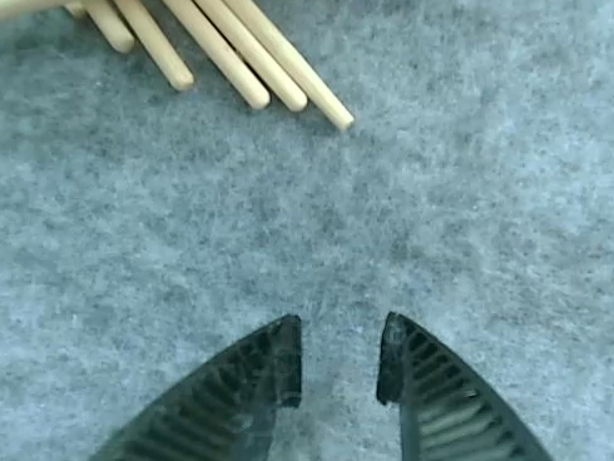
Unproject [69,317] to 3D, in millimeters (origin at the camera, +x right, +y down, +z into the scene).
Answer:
(-56, 21, 138)

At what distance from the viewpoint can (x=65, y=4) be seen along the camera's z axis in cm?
14.5

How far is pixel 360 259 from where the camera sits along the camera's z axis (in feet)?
0.456

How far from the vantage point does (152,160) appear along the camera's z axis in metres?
0.143

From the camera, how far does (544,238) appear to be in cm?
13.9

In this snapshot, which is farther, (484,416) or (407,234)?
(407,234)

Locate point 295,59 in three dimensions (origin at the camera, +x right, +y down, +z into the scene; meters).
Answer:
(-0.003, -0.043, 0.142)

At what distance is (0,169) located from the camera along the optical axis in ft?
0.469

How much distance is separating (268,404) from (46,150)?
0.088 metres

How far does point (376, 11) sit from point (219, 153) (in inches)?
2.21

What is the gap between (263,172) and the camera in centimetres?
14.3

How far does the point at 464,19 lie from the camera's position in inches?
5.86

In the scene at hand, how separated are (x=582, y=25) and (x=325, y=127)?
0.246 ft

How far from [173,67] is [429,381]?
3.79 inches

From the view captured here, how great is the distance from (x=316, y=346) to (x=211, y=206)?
0.142ft

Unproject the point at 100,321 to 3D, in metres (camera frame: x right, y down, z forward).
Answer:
(-0.049, 0.022, 0.138)

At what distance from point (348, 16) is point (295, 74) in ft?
0.076

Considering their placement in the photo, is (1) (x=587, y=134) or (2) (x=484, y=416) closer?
(2) (x=484, y=416)

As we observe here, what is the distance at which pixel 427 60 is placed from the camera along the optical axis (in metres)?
0.147

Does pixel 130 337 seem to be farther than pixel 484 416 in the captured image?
Yes

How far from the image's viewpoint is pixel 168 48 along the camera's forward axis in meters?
0.143
